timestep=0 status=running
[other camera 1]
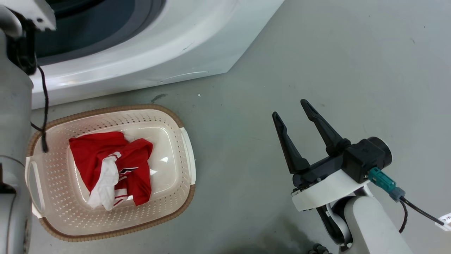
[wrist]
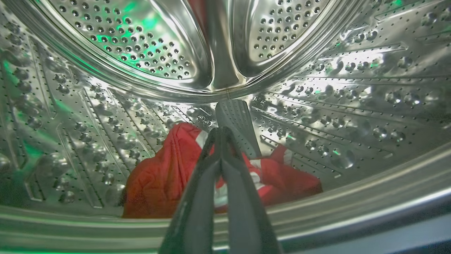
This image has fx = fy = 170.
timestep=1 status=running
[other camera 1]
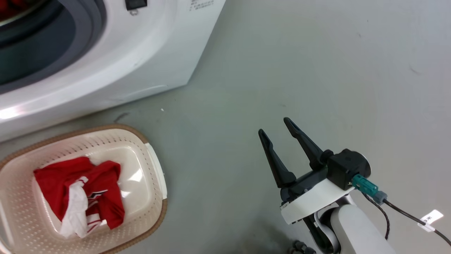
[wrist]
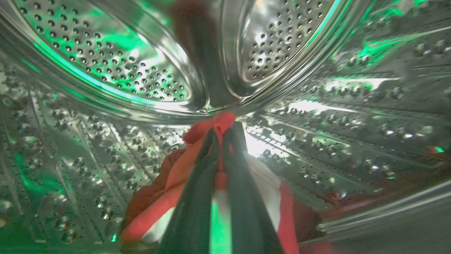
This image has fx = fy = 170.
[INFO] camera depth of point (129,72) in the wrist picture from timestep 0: 259mm
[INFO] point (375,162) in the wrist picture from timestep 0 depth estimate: 156mm
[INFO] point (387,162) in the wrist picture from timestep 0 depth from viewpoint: 150mm
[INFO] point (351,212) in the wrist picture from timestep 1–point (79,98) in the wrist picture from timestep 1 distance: 342mm
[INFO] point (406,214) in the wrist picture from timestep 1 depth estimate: 117mm
